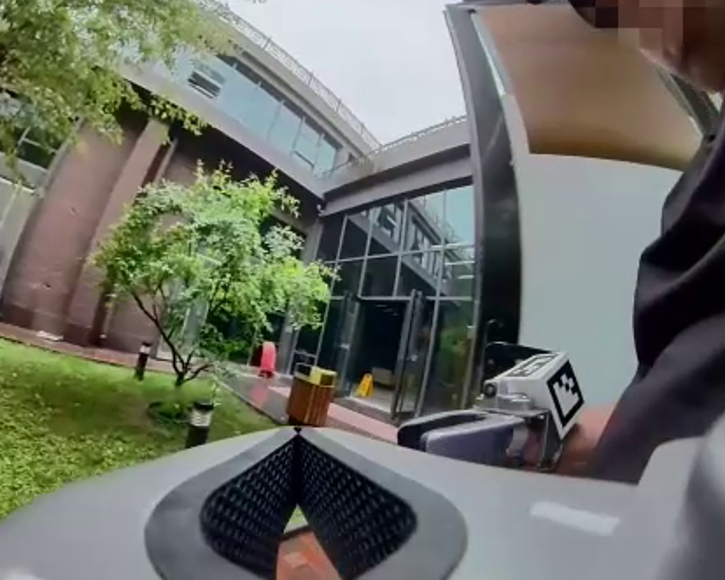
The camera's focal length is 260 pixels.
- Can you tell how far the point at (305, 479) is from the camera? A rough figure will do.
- 9cm.
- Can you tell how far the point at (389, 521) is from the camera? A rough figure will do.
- 6cm.
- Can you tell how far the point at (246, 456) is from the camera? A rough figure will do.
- 8cm.
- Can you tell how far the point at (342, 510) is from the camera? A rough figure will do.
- 8cm.
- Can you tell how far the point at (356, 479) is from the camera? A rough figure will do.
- 8cm.
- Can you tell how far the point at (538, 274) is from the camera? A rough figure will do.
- 51cm.
